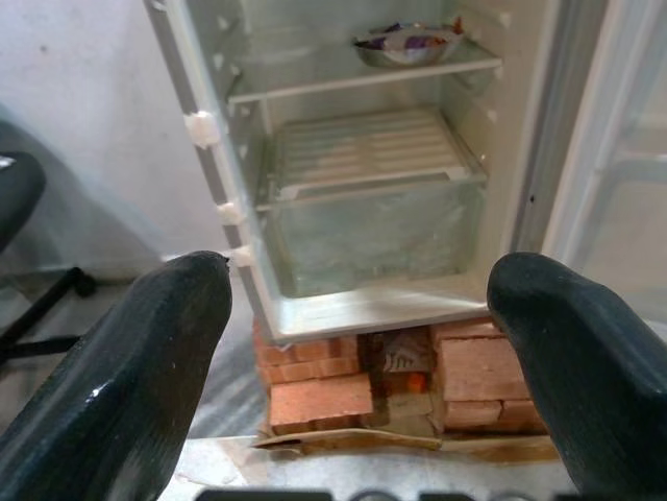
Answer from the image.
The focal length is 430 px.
what is distance between the crisper drawer located at (375,224) and the spot at pixel (65,171)
I need it in centimeters. Roughly is fine.
=> 79 centimetres
Please tell me the depth of the crisper drawer located at (375,224) as seen from the camera. I need it in centimeters. Roughly is fine.
=> 73 centimetres
Depth of the spot at pixel (281,198) minus depth of the spot at pixel (548,248) in centimeters? Roughly is fine.
=> 13 centimetres
Can you tell how far the spot at pixel (405,284) is from the camera in centimeters? Roughly is fine.
=> 81 centimetres
distance camera the spot at pixel (65,171)
I need it in centimeters. Roughly is fine.
=> 101 centimetres
Which one is more in the foreground, the spot at pixel (22,163) or the spot at pixel (539,232)?
=> the spot at pixel (539,232)
Estimate the distance that separates the spot at pixel (548,248) and the spot at pixel (405,284). I need it in centimeters. Roughly is fine.
=> 32 centimetres
